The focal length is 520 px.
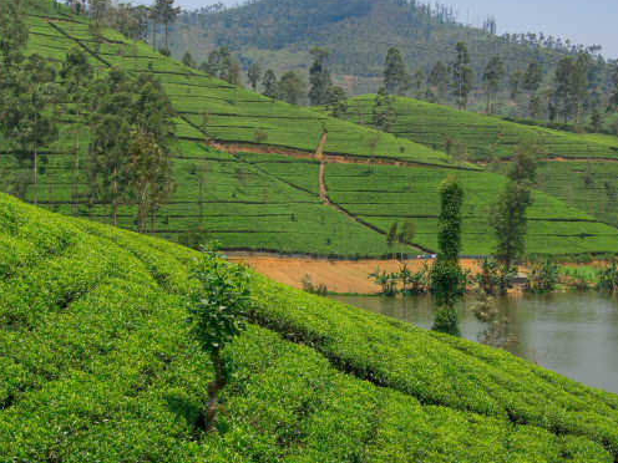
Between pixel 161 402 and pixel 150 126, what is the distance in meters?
54.8

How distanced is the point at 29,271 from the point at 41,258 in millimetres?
1716

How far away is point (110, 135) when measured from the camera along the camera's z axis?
6041cm

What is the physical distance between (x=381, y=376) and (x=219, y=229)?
54164 millimetres

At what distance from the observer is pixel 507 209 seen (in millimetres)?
70177

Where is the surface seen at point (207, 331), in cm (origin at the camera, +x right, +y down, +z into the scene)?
(-259, 253, 1326)

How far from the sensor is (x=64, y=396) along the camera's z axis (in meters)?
13.4

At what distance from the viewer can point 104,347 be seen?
15.9 metres

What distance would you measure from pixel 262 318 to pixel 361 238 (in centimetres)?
5889

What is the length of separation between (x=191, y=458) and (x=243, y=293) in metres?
4.16

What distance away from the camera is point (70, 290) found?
59.7 feet

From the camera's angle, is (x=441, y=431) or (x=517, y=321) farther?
(x=517, y=321)

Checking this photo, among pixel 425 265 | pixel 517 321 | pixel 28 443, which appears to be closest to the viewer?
pixel 28 443

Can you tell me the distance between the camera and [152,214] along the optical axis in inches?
2576

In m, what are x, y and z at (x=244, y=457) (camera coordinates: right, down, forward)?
(-1.66, 5.75, 13.63)

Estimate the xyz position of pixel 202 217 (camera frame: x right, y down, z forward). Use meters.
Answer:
(-15.24, -2.10, 73.46)

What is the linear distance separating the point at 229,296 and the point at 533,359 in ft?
124

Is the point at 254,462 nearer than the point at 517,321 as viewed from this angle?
Yes

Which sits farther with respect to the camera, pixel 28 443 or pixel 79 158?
pixel 79 158

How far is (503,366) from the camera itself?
2432 centimetres

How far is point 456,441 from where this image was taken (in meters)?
16.8

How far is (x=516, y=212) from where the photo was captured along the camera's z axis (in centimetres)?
6980

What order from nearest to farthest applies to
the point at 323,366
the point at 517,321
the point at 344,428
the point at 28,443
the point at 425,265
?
the point at 28,443
the point at 344,428
the point at 323,366
the point at 517,321
the point at 425,265
